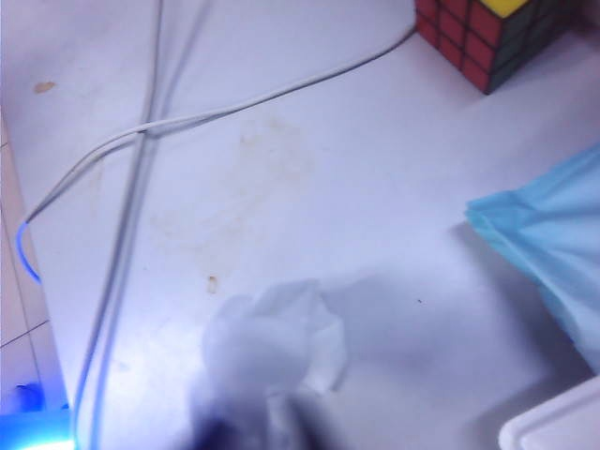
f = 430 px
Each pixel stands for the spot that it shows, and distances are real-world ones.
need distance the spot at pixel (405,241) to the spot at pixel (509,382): Approximately 0.081 meters.
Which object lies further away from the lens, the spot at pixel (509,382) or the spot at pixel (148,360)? The spot at pixel (148,360).
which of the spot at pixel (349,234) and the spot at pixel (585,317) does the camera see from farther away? The spot at pixel (349,234).
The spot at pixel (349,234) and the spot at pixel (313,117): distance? Approximately 0.075 meters.
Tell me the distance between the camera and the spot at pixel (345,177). Approximately 0.241 meters.
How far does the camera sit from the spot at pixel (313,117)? Approximately 0.255 meters.
